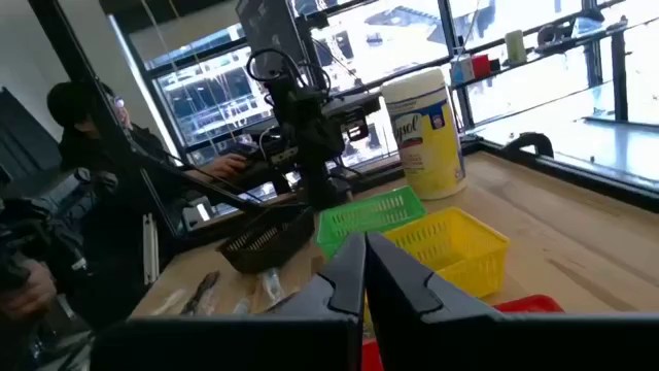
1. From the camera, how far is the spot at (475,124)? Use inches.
Roughly 135.8 inches.
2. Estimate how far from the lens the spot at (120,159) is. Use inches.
Roughly 26.4 inches.
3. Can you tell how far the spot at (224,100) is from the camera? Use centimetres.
Roughly 326.8 centimetres.
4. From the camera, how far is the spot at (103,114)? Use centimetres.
Roughly 64.4 centimetres.
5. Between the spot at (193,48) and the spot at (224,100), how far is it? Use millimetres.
Roughly 525 millimetres.
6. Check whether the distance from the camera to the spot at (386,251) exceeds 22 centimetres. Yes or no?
No.
